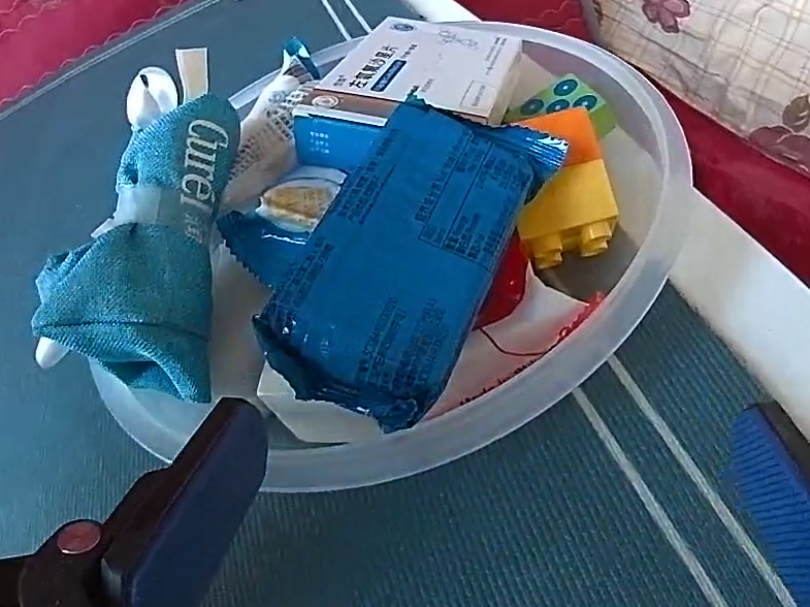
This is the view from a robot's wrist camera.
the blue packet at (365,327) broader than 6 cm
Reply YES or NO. NO
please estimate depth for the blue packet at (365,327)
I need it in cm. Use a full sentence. The picture puts the blue packet at (365,327) at a depth of 14.4 cm.
